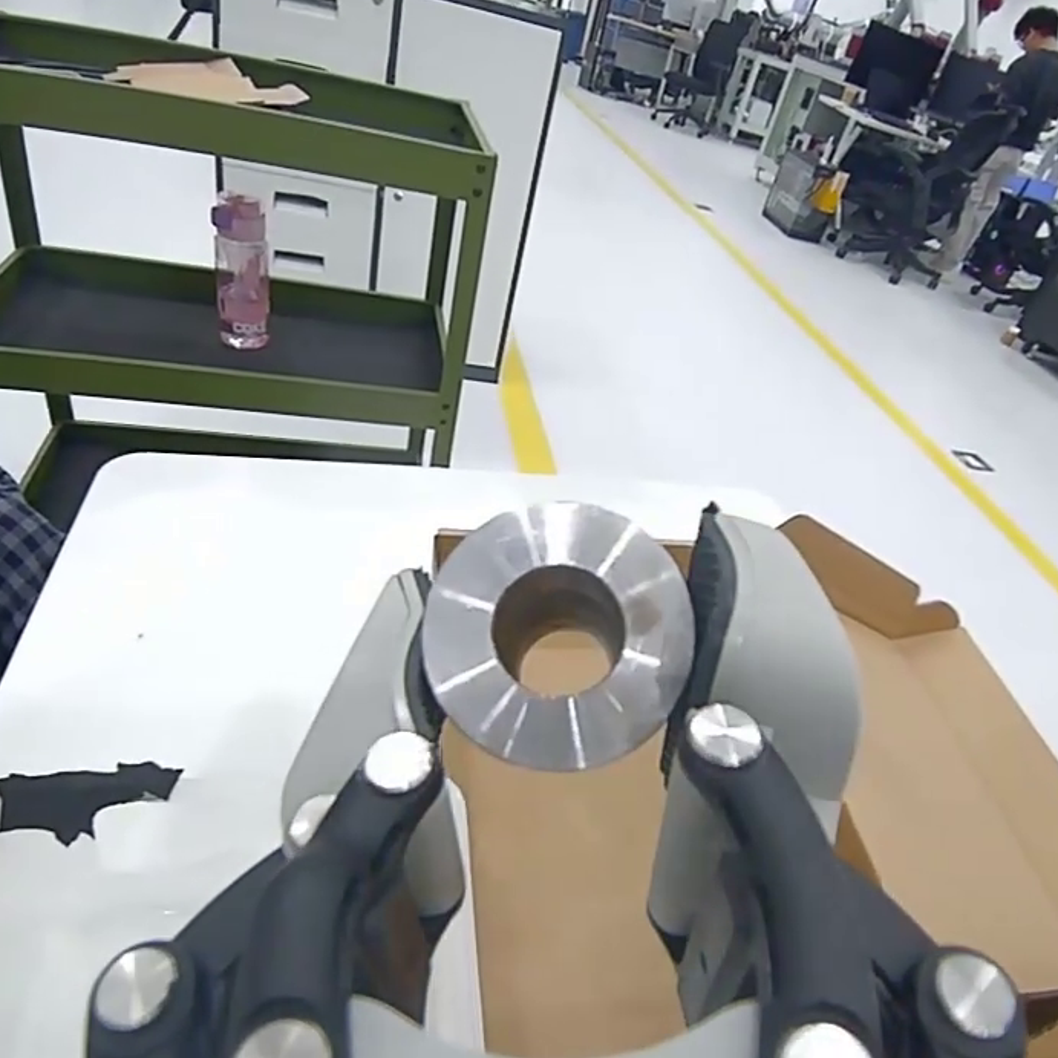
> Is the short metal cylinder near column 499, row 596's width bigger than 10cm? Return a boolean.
false
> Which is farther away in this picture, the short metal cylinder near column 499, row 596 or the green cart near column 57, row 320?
green cart
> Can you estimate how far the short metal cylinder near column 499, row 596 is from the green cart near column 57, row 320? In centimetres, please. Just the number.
123
